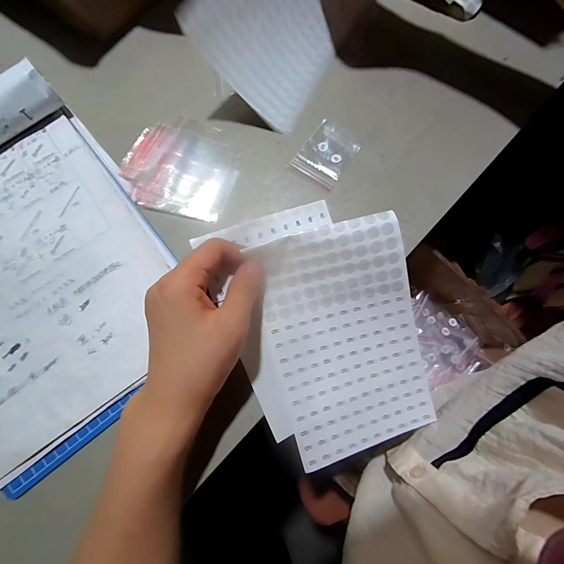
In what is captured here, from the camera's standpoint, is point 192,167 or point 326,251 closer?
point 326,251

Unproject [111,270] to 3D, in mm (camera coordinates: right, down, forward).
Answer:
(-152, -11, 279)

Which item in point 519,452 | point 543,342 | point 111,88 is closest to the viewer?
point 519,452

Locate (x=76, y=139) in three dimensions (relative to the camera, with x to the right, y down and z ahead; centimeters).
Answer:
(-20.1, -13.9, 30.6)

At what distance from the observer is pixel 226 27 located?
0.277 metres

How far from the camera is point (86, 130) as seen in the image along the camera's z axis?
1.047ft

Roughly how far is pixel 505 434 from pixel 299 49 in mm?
381

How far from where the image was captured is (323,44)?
330 mm

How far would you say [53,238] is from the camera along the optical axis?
28.7 centimetres

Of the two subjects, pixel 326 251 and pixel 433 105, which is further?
pixel 433 105

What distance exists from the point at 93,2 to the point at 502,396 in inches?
20.20

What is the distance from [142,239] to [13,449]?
0.634 feet

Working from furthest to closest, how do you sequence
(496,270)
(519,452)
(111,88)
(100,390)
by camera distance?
1. (496,270)
2. (111,88)
3. (100,390)
4. (519,452)

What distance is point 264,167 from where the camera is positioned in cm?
30.8

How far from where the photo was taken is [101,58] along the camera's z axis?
34.4 centimetres

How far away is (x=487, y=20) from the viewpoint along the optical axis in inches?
13.88

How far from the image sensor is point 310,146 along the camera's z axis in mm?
314

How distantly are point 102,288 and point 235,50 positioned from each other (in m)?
0.248

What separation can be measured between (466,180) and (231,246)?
0.785ft

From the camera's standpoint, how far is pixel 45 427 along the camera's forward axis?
246 millimetres

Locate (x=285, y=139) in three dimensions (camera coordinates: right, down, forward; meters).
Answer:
(0.004, -0.144, 0.316)

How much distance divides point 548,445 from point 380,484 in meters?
0.157

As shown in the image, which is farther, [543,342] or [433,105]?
[433,105]
